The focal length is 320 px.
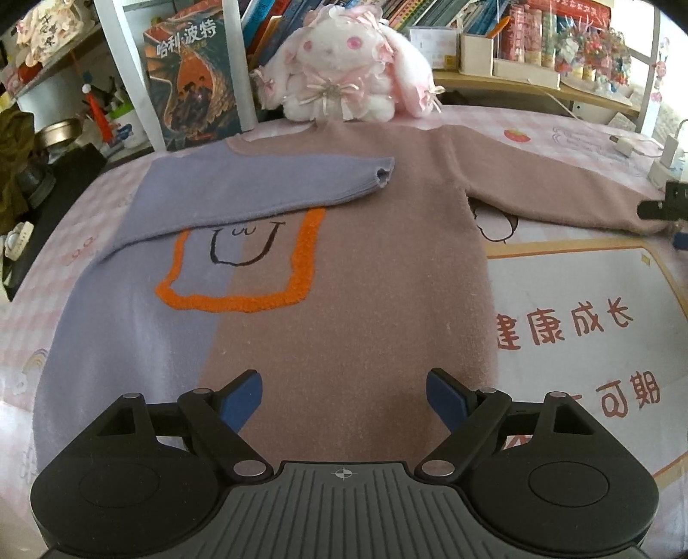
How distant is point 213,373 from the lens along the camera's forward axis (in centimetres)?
18.1

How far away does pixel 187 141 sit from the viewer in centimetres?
42.5

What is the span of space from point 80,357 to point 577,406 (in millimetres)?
328

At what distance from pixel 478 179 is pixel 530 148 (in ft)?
0.425

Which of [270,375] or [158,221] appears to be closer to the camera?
[270,375]

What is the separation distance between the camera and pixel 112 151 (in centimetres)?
50.8

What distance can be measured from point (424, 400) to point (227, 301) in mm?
147

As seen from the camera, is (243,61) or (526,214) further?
(243,61)

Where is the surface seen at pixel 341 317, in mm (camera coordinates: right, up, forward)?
(-2, -13, 199)

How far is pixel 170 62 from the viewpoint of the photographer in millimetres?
337

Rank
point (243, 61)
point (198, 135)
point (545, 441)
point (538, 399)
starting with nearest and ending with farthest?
1. point (545, 441)
2. point (538, 399)
3. point (243, 61)
4. point (198, 135)

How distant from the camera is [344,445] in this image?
0.496ft

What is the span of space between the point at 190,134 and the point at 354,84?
10.49 inches

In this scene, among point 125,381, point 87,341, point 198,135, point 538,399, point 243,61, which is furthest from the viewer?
point 198,135

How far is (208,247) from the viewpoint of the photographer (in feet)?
0.844

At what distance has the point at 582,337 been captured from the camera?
0.562ft

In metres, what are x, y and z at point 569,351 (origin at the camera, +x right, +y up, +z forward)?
(0.144, -0.035, 0.168)

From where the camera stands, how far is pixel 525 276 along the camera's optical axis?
0.207 meters

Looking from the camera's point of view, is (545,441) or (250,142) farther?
(250,142)

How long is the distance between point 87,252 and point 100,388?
23.2 cm

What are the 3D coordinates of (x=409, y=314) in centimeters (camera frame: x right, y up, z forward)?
(3.9, -1.1, 19.3)

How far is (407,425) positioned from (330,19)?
1.392ft

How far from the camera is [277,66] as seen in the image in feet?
1.170
